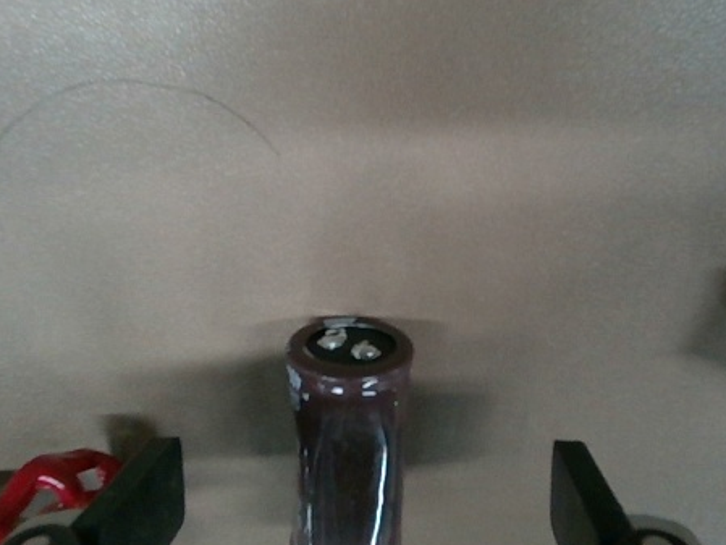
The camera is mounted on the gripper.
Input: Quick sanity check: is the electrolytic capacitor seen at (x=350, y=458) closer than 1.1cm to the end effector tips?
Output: No.
